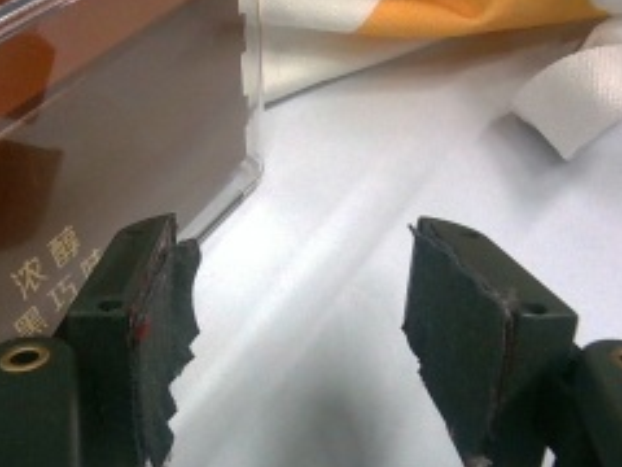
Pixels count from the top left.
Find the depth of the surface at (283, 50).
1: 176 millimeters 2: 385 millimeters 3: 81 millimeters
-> 1: 176 millimeters
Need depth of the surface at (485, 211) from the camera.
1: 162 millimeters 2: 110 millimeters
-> 1: 162 millimeters
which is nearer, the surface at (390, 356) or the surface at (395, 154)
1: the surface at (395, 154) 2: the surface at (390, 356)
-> 2: the surface at (390, 356)
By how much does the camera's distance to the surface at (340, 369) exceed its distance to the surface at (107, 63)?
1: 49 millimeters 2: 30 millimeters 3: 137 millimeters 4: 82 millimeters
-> 2: 30 millimeters
